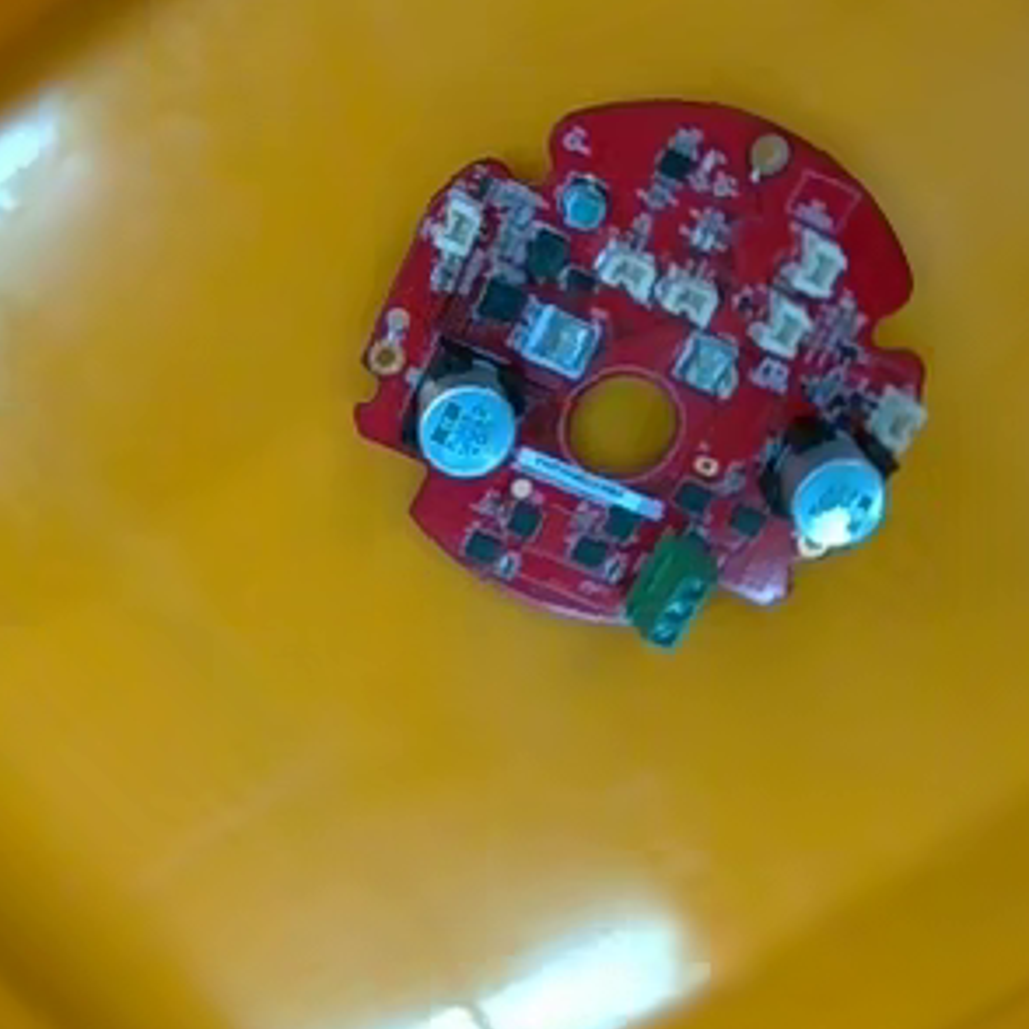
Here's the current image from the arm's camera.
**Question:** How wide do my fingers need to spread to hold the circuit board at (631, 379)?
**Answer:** Approx. 3.4 inches

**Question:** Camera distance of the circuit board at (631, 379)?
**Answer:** Approx. 9.2 inches

